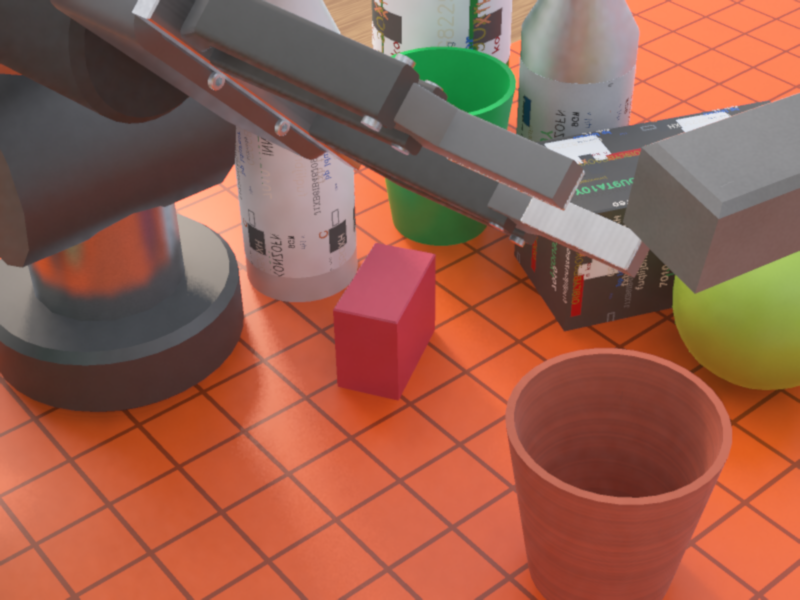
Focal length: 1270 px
what depth is the block at (385,321) at
about 537 millimetres
Give me the range from the camera to the cup at (613,451).
about 492 millimetres
From the camera's point of view, is point (761,125) more than 110 millimetres away? Write 1 for yes and 0 for no.
1
What distance separates the cup at (613,451) from the block at (385,321)?
about 112 millimetres
Guess how far point (584,497) is from the lens.
about 415 millimetres
what is distance of point (369,226) to the camera
about 671 millimetres
Kindly provide the distance between point (688,443) and point (761,125).
about 218 millimetres
